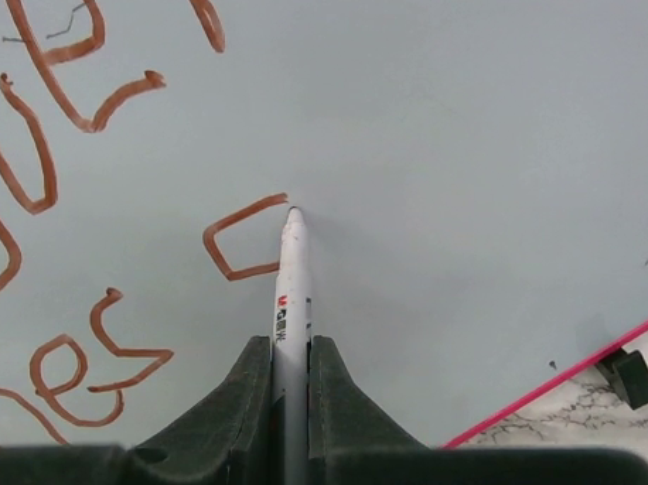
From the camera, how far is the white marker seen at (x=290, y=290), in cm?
From the viewpoint of this photo, the white marker seen at (x=290, y=290) is 15.0 cm away.

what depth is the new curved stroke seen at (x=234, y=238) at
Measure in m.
The estimated depth of the new curved stroke seen at (x=234, y=238) from the camera is 0.187 m.

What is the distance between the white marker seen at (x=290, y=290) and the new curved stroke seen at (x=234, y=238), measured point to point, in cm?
The straight-line distance between the white marker seen at (x=290, y=290) and the new curved stroke seen at (x=234, y=238) is 4.5 cm.

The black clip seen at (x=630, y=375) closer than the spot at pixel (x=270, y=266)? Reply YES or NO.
NO.

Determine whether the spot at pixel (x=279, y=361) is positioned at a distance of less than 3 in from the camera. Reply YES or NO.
NO.

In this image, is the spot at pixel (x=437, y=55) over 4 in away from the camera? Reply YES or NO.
YES.

